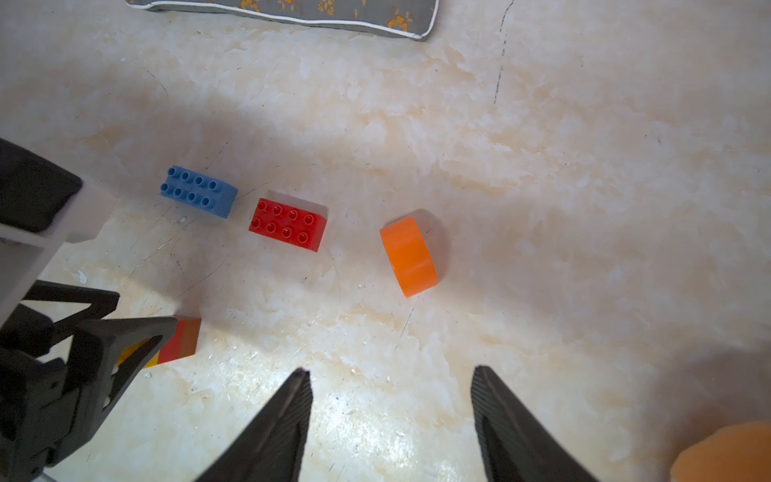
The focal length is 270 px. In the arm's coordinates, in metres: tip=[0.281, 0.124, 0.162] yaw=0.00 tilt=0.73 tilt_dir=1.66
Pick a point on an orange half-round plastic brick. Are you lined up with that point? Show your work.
Orange half-round plastic brick: at (408, 253)
Where the gripper would land if it went straight down: (404, 344)
Offset right in the picture: about 0.005 m
Offset up in the picture: about 0.069 m
Picture right, in the arm's axes = (cos(yaw), sin(yaw)) = (cos(0.00), sin(0.00)) = (1.000, 0.000)
Picture up, in the arm's axes = (-sin(yaw), cos(yaw)) = (0.000, 1.000)
Move = offset right * picture right + offset up * picture up = 0.005 * (1.000, 0.000) + 0.069 * (0.000, 1.000) = (0.005, 0.069) m
Target = tip + move = (0.281, 0.124) + (0.005, 0.069) = (0.286, 0.193) m
Length of the move = sqrt(0.005^2 + 0.069^2) = 0.069 m
Lined up (within 0.02 m)? 0.069 >= 0.02, so no
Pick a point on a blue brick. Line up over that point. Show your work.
Blue brick: at (191, 188)
Where the gripper would land if it went straight down: (404, 344)
Offset right in the picture: about -0.212 m
Offset up in the picture: about 0.137 m
Picture right, in the arm's axes = (cos(yaw), sin(yaw)) = (cos(0.00), sin(0.00)) = (1.000, 0.000)
Picture up, in the arm's axes = (-sin(yaw), cos(yaw)) = (0.000, 1.000)
Move = offset right * picture right + offset up * picture up = -0.212 * (1.000, 0.000) + 0.137 * (0.000, 1.000) = (-0.212, 0.137) m
Target = tip + move = (0.281, 0.124) + (-0.212, 0.137) = (0.069, 0.261) m
Length of the move = sqrt((-0.212)^2 + 0.137^2) = 0.252 m
Already lined up (within 0.02 m)? 0.252 >= 0.02, so no
